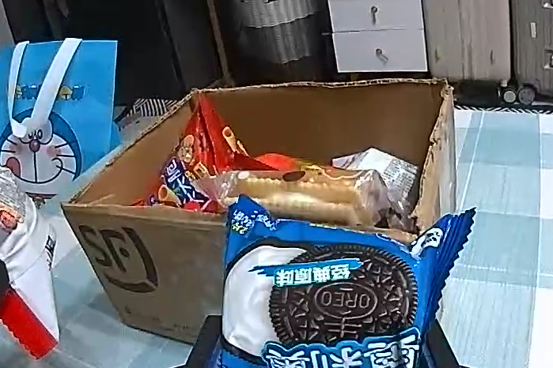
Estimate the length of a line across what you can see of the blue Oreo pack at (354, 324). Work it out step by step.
True span ≈ 4.5 cm
Edges: (223, 317), (426, 329)
Span in the image = √((426 − 223)² + (329 − 317)²) = 203 px
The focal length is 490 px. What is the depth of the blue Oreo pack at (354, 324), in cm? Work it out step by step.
Depth = focal length × true span ÷ span in the image = 490 × 4.5 ÷ 203 = 10.9 cm
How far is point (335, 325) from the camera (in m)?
0.100
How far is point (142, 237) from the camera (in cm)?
22.9
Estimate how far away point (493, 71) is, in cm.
161.5
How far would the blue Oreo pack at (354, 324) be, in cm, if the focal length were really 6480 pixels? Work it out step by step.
Depth = focal length × true span ÷ span in the image = 6480 × 4.5 ÷ 203 = 143.6 cm
